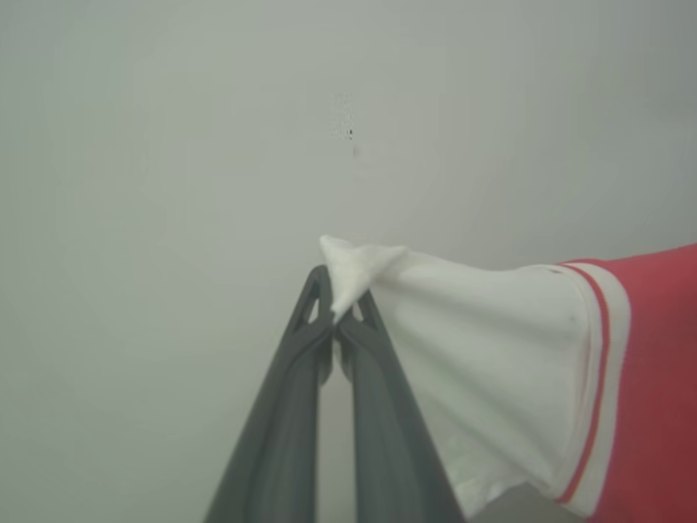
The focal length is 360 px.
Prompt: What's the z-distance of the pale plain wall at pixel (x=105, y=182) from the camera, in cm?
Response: I'd estimate 41.7 centimeters.

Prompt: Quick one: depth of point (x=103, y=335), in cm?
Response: Maybe 44.5 centimeters.

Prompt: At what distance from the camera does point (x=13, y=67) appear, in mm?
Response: I'd estimate 405 millimeters.

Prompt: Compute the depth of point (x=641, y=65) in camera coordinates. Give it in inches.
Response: Looks like 22.5 inches.

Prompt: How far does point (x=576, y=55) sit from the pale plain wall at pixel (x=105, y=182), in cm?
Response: The distance is about 70.4 centimeters.

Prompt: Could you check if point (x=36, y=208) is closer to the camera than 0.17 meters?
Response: no

